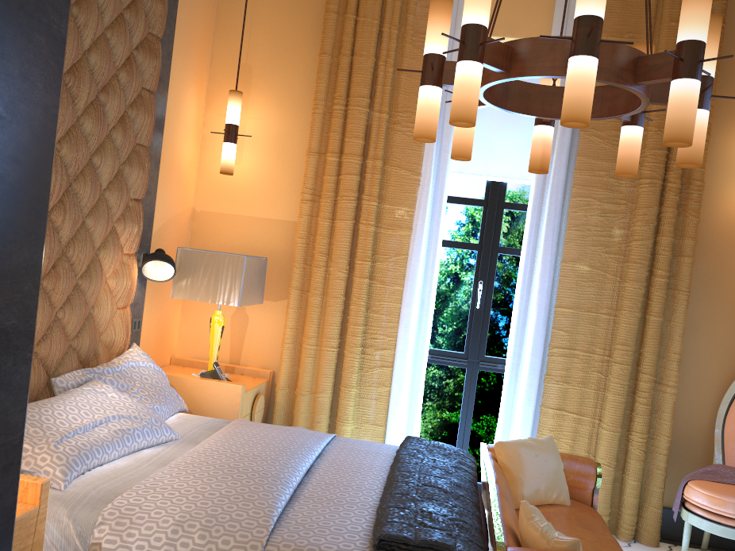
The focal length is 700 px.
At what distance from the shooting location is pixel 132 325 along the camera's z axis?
393 cm

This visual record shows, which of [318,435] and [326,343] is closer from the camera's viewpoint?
[318,435]

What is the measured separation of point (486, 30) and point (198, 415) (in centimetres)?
255

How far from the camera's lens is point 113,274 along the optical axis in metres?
3.62

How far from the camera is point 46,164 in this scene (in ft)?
3.14

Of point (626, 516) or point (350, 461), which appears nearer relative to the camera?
point (350, 461)

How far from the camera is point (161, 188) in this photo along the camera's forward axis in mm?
4243

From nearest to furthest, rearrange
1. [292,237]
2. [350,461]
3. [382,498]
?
[382,498] → [350,461] → [292,237]

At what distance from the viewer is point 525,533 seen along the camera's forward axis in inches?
94.4

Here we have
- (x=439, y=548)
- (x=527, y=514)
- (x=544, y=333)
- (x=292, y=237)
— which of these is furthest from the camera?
(x=292, y=237)

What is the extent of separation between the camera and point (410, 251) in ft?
14.5

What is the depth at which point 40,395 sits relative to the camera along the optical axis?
3.09 metres

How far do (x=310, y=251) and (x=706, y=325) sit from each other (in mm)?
2496

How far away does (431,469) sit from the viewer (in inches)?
119

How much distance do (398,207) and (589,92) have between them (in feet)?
7.77

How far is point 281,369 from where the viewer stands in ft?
14.7

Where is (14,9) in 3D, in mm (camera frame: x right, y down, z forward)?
(-431, -324, 859)

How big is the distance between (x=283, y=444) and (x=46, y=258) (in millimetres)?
1300

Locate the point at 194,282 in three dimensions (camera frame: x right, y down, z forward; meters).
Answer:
(-1.00, 0.04, 4.04)

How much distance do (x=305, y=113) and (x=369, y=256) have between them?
108 centimetres

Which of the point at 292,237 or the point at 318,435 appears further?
the point at 292,237

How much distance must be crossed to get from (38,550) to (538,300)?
3.11 meters

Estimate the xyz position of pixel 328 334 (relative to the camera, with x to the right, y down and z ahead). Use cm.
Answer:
(-25, 37, 442)
